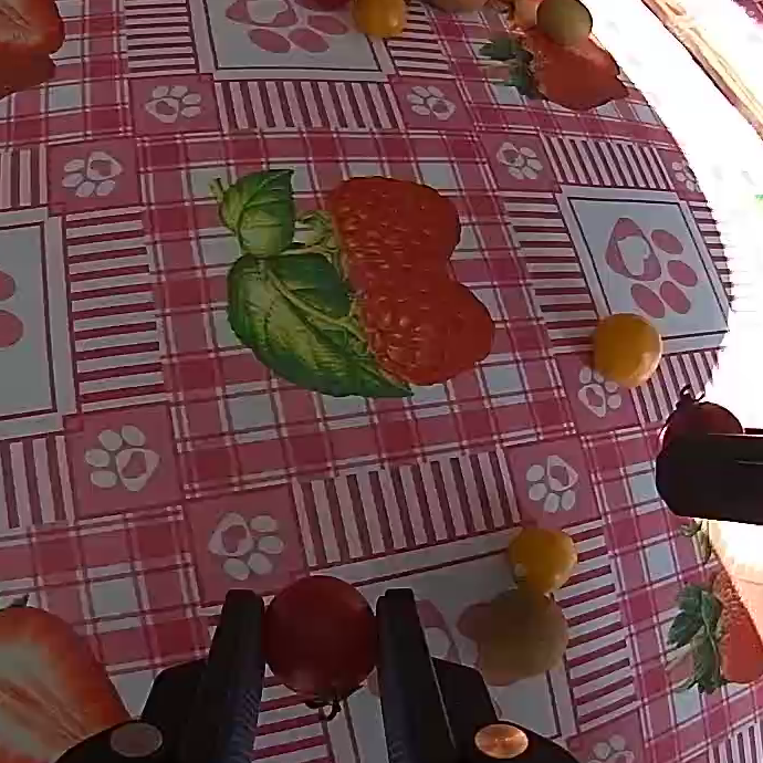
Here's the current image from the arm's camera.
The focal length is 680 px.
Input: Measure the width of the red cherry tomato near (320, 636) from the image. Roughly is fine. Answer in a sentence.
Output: A gripper closing on the red cherry tomato near (320, 636) needs an opening of about 22 mm.
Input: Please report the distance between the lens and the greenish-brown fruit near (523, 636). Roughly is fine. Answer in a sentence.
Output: From the lens, the greenish-brown fruit near (523, 636) is about 172 mm away.
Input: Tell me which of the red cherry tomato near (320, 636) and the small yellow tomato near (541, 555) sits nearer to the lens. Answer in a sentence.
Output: Measured from the camera, the closer of the red cherry tomato near (320, 636) and the small yellow tomato near (541, 555) is the red cherry tomato.
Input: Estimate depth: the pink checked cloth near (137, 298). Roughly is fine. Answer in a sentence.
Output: In this image, the depth of the pink checked cloth near (137, 298) is roughly 190 mm.
